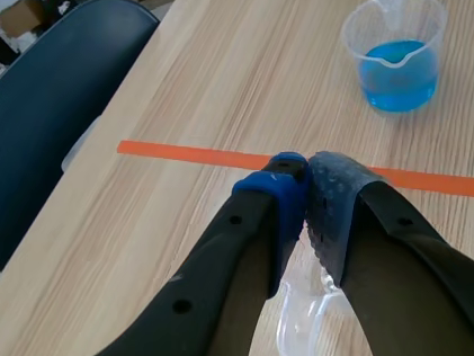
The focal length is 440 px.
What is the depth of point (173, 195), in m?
0.494
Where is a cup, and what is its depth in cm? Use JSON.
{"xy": [392, 35], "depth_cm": 46.2}
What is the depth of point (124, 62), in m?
0.703
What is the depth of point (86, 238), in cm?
50.0
